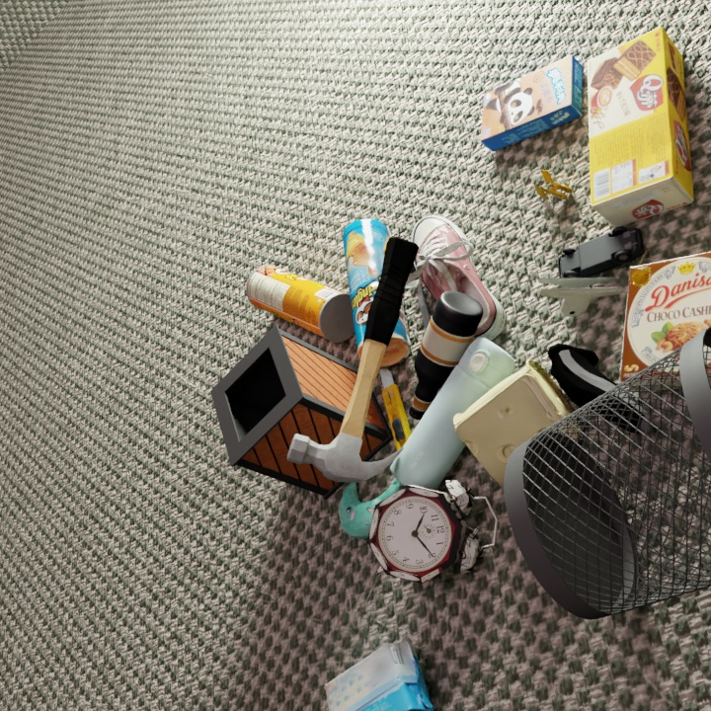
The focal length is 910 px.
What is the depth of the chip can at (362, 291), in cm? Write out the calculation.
Edge pixels: (361, 219), (386, 367)
Real span parallel to the image plane ≈ 21.8 cm
Span in pixels = √((386 - 361)² + (367 - 219)²) = 150 px
Depth = focal length × real span / span in pixels = 910 × 21.8 / 150 = 132.3 cm
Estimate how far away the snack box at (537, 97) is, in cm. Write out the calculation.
Edge pixels: (481, 126), (583, 83)
Real span parallel to the image plane ≈ 15.7 cm
Span in pixels = √((583 - 481)² + (126 - 83)²) = 111 px
Depth = focal length × real span / span in pixels = 910 × 15.7 / 111 = 128.7 cm
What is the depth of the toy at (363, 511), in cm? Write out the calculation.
Edge pixels: (396, 478), (357, 538)
Real span parallel to the image plane ≈ 9.5 cm
Span in pixels = √((396 - 357)² + (538 - 478)²) = 72 px
Depth = focal length × real span / span in pixels = 910 × 9.5 / 72 = 120.1 cm
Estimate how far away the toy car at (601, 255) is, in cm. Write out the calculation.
Edge pixels: (558, 269), (643, 238)
Real span parallel to the image plane ≈ 11.0 cm
Span in pixels = √((643 - 558)² + (269 - 238)²) = 90 px
Depth = focal length × real span / span in pixels = 910 × 11.0 / 90 = 111.2 cm
